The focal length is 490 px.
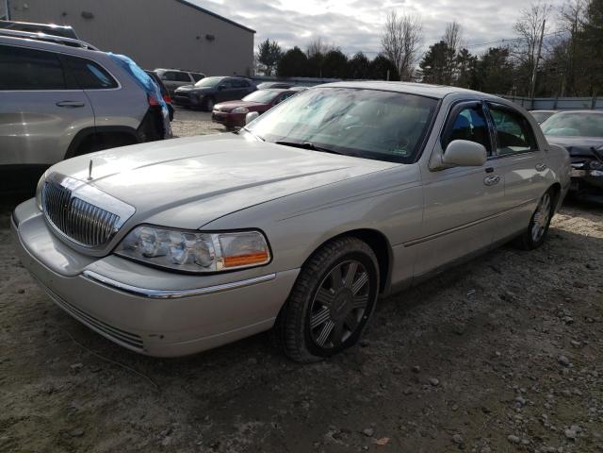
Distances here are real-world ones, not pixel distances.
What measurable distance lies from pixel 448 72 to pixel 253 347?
2107 inches

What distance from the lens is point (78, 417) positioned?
87.0 inches

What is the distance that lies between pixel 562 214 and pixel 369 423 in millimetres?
6051

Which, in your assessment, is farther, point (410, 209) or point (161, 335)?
point (410, 209)

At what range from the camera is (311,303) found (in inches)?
101

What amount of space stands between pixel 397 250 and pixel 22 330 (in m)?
2.28

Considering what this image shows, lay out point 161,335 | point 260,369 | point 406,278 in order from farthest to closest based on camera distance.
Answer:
point 406,278 > point 260,369 > point 161,335

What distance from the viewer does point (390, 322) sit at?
341 cm

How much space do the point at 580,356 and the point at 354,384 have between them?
5.22 feet

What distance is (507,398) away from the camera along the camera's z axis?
264 centimetres

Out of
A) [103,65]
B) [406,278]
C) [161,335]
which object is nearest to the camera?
[161,335]

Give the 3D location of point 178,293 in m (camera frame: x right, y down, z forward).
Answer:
(-0.52, 0.28, 2.05)

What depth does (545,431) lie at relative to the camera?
2.40m

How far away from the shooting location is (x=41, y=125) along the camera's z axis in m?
4.74

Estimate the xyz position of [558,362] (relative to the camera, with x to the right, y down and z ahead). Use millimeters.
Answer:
(1601, 849, 3047)

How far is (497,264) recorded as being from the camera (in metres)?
4.73

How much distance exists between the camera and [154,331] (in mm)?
2096

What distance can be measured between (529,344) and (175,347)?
2345 millimetres

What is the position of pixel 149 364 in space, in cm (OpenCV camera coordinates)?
(-82, 75, 264)

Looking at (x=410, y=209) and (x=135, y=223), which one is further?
(x=410, y=209)

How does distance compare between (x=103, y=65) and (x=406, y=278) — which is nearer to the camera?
(x=406, y=278)

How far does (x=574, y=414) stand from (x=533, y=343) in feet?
2.47

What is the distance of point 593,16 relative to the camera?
34.7 metres
